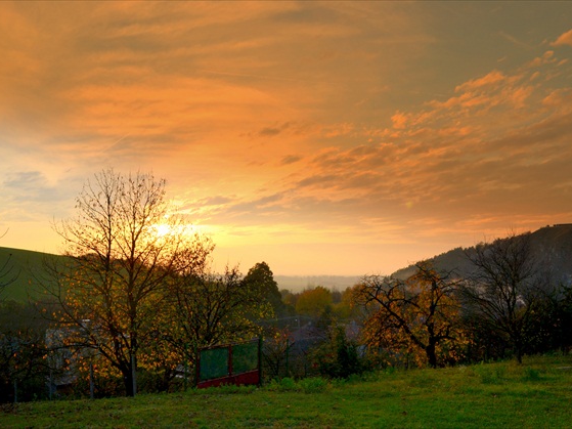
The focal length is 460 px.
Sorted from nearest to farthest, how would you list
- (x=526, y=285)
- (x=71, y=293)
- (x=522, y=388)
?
(x=522, y=388) → (x=71, y=293) → (x=526, y=285)

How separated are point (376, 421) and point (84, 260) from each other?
2113 cm

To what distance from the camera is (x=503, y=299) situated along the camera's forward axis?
925 inches

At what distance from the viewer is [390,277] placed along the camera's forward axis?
29.9 meters

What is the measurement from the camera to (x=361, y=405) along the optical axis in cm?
1434

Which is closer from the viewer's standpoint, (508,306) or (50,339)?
(508,306)

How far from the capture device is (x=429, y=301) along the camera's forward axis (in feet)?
93.8

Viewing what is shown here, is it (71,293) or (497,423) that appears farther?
(71,293)

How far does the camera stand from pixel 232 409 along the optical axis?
14.2 meters

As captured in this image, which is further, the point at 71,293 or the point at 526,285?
the point at 526,285

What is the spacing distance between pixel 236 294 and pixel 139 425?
1792cm

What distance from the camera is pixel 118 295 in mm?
26267

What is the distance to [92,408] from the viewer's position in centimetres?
1574

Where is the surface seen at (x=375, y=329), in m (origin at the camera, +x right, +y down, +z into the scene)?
(5.47, 7.06, 28.50)

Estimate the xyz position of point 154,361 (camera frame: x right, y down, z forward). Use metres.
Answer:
(-7.55, 8.43, 26.30)

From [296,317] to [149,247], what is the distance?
51479 millimetres

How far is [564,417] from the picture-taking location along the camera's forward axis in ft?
39.2

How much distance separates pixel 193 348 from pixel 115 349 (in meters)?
4.47

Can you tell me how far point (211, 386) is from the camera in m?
19.8

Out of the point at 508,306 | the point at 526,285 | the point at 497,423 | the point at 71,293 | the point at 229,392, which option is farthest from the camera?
the point at 526,285

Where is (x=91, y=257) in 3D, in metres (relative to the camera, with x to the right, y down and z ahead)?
(-11.71, 2.60, 27.64)

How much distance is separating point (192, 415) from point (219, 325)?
15960 millimetres

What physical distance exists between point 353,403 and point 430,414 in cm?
279
